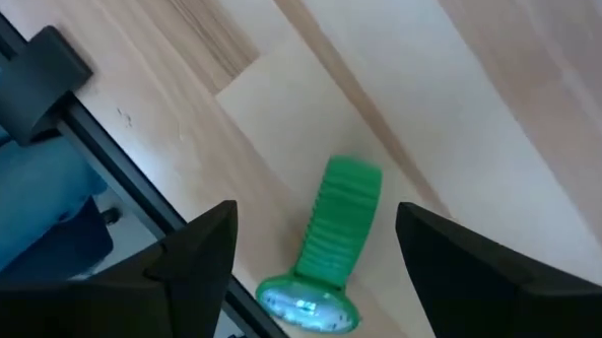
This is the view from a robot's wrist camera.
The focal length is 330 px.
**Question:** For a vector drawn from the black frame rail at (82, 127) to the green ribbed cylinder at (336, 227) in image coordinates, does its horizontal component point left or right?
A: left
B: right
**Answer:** B

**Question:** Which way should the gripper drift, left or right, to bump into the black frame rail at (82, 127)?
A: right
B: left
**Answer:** B

